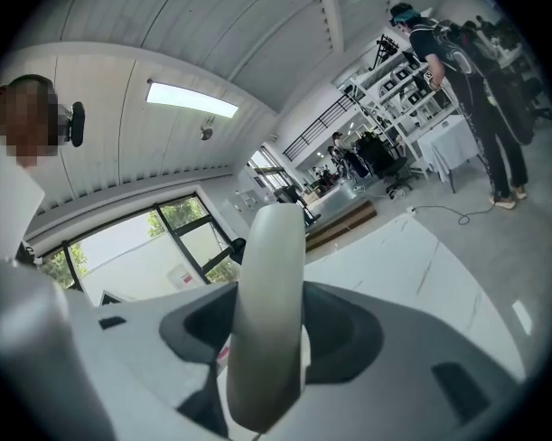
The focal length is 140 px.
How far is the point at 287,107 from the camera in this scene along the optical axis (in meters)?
2.393

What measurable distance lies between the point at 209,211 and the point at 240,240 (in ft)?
4.002

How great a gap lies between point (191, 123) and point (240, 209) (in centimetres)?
166.3

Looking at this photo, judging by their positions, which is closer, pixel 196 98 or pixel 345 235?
pixel 196 98

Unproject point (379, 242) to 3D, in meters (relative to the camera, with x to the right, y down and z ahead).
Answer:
(0.377, 0.082, 0.426)

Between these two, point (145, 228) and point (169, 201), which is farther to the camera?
point (169, 201)

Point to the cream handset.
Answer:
(270, 304)

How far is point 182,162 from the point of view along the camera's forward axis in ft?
7.004

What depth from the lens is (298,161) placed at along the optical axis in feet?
18.174

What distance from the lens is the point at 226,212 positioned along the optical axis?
2593mm

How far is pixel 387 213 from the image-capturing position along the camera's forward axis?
1.778m

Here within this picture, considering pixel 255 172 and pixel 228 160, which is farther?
pixel 255 172

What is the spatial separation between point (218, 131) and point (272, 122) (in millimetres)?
1188

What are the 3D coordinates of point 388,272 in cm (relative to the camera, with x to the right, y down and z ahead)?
(30.9, 14.3, 30.1)

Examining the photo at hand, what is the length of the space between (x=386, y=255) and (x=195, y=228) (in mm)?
2858

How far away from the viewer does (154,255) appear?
170.7 cm

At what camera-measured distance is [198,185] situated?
263.2cm

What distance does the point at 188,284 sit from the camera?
1.438m
